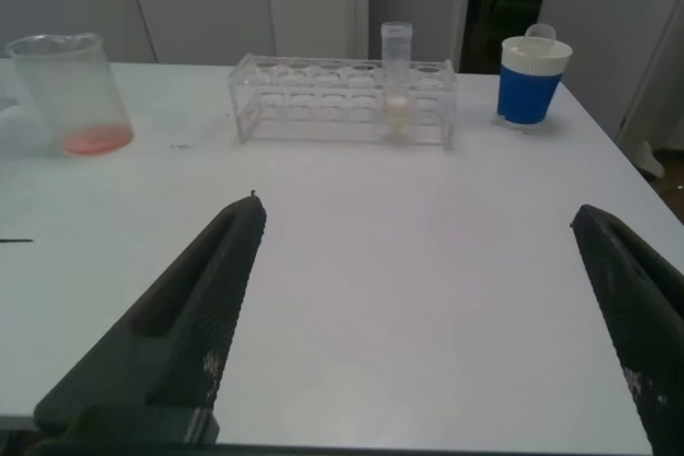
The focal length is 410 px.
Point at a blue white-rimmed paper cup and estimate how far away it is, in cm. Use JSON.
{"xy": [535, 55], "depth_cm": 45.7}
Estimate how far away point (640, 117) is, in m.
1.530
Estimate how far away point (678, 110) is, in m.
1.694
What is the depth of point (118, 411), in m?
0.062
